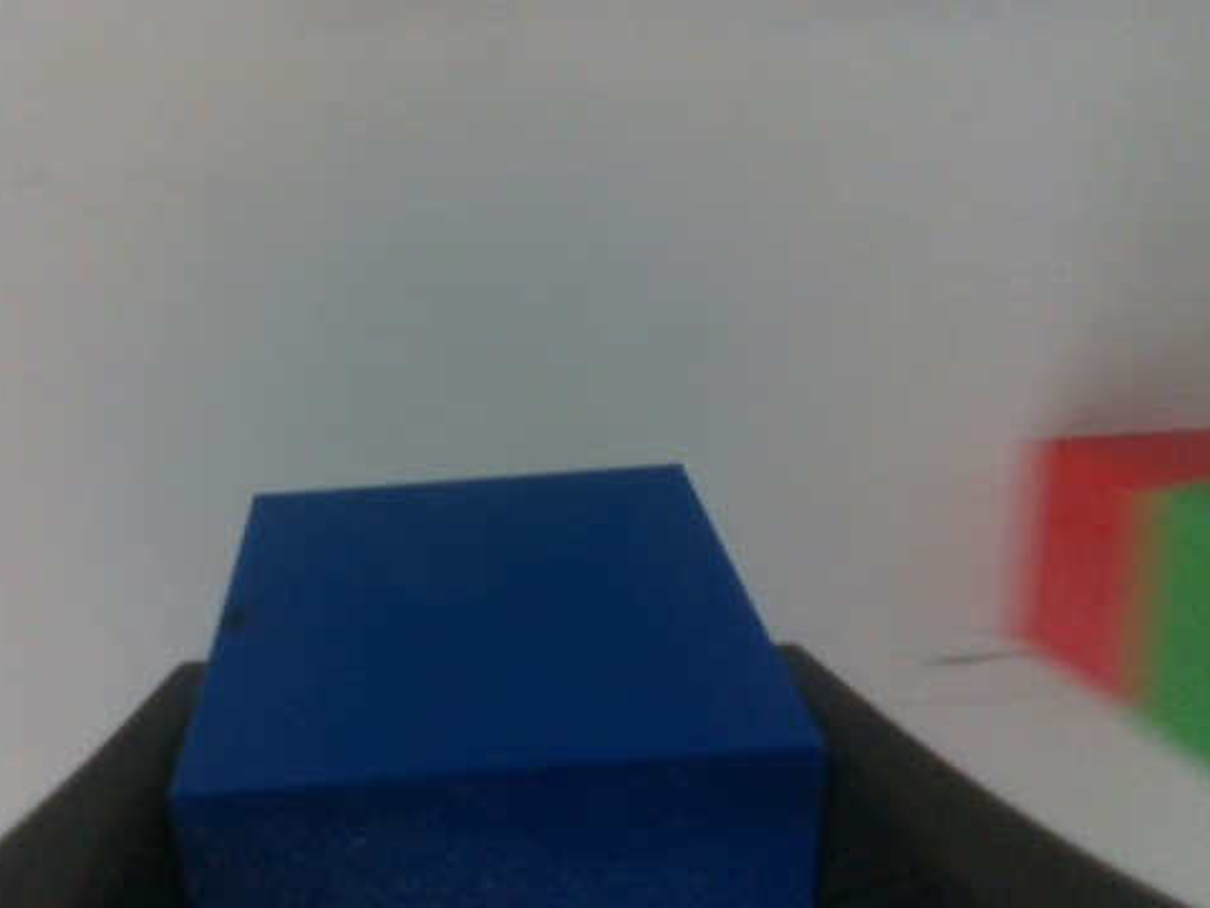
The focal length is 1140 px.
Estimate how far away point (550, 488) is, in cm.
14.1
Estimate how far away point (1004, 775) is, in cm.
28.5
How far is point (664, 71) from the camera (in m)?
0.245
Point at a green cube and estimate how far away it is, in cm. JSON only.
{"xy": [1208, 702], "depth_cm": 20.3}
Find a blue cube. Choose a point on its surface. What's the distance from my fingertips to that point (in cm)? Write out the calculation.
Where the fingertips would meet: pixel (514, 734), depth ≈ 11.9 cm
Blue cube: pixel (502, 730), depth ≈ 9.2 cm
Ahead = object depth − fingertip depth = 9.2 − 11.9 = -2.7 cm
Right of the fingertips ≈ -0.2 cm
Down from the fingertips ≈ -0.7 cm
Straight-line distance = √(ahead² + right² + down²) = √((-2.7)² + (-0.2)² + (-0.7)²) = 2.8 cm
